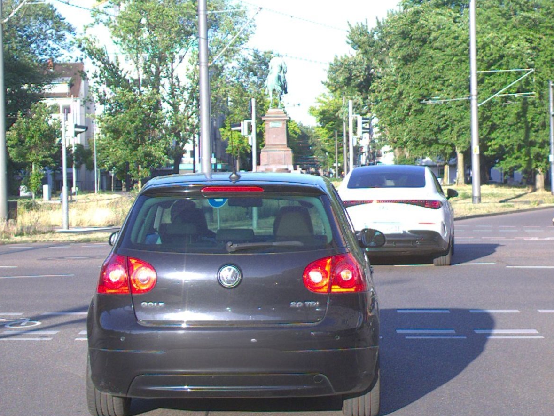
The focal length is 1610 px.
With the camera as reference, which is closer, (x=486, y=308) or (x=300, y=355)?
(x=300, y=355)

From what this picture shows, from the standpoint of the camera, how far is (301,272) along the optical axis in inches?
345

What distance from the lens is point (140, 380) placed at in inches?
344

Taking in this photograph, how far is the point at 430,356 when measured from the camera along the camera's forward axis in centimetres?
1269

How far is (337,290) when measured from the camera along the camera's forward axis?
356 inches

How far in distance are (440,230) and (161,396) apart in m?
13.7

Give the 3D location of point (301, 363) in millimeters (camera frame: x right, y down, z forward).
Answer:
(132, 837, 8742)

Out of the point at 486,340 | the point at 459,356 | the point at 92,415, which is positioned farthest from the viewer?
the point at 486,340

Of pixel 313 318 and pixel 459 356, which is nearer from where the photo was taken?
pixel 313 318

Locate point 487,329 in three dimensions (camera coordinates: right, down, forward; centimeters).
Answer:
(190, 109, 1448)

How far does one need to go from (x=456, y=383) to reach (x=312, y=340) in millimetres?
2738

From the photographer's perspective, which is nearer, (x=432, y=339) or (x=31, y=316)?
(x=432, y=339)

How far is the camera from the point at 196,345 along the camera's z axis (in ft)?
28.8

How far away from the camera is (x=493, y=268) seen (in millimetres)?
22393

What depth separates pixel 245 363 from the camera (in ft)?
29.1

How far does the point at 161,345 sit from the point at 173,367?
148mm

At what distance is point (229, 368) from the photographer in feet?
28.4

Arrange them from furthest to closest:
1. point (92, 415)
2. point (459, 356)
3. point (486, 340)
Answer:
point (486, 340) → point (459, 356) → point (92, 415)

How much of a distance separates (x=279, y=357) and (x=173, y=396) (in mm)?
638

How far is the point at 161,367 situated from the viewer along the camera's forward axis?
8681 mm

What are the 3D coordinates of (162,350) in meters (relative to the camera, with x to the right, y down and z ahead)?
(-0.62, 0.77, 8.75)

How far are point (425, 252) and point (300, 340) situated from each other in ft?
45.6

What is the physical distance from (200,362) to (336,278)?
0.89 m
